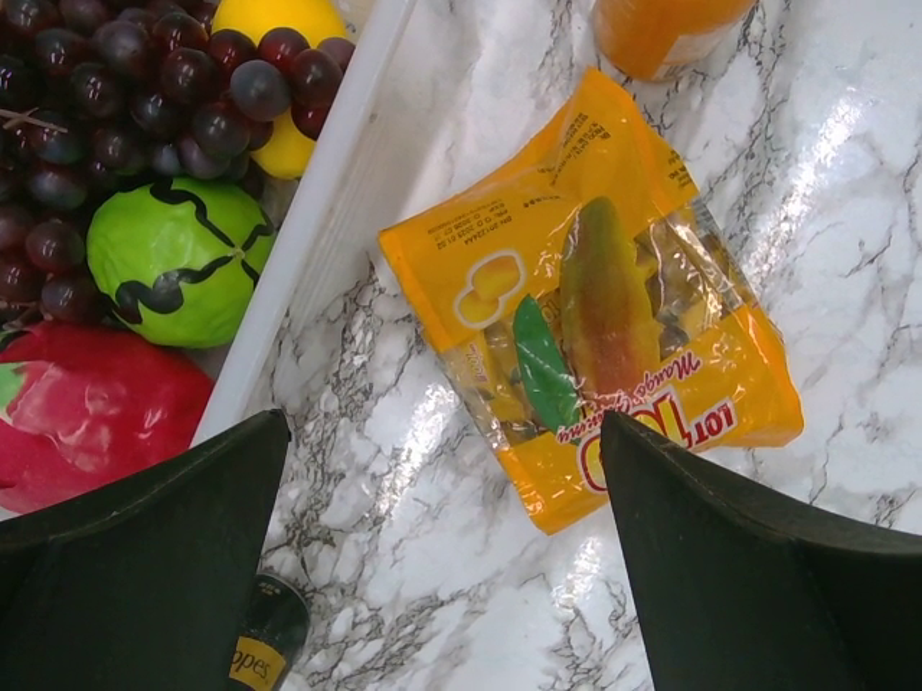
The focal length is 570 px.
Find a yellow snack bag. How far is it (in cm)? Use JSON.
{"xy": [574, 287], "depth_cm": 22.5}
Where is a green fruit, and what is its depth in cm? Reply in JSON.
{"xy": [177, 248], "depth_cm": 22.7}
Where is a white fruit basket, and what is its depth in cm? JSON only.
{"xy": [321, 195], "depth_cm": 20.0}
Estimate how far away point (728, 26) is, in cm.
22.6
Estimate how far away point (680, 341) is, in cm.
23.6
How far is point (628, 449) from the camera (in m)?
0.126
